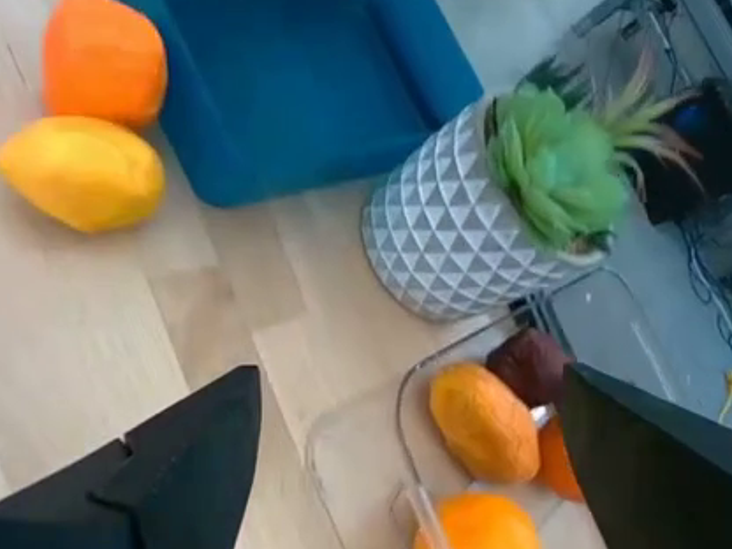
(1) With 450mm more along my pointing direction, would I still be short of the lemon @ (x=81, y=173)?
Solution: No.
(2) Sideways distance, fingertips to the lemon @ (x=81, y=173)?
Solution: Left 146mm.
(3) For alignment with the lemon @ (x=81, y=173), how much vertical motion in the tool frame does the gripper need?
Solution: Up 12mm.
